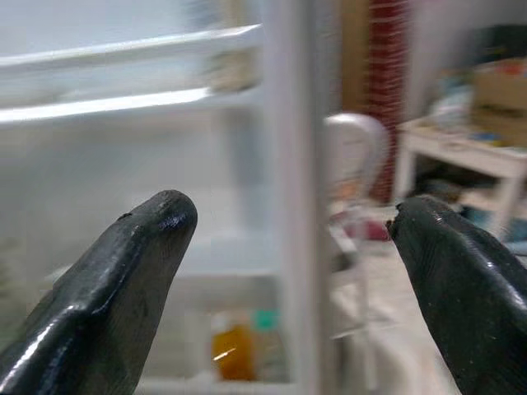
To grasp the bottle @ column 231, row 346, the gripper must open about 5.7 cm.
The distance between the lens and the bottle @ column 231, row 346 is 47.2 cm.
